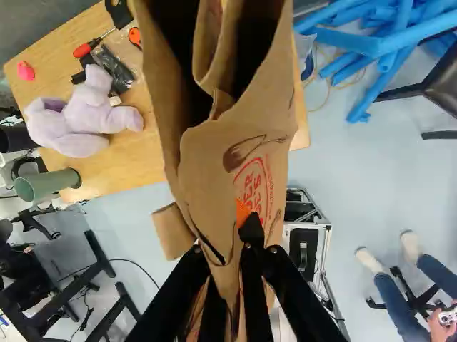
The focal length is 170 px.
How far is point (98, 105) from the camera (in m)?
0.484
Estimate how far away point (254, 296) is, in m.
0.093
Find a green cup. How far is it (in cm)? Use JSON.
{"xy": [67, 177], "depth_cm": 64.3}
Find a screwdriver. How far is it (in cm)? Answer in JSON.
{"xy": [84, 49], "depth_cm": 52.5}
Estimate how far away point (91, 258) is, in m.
1.792
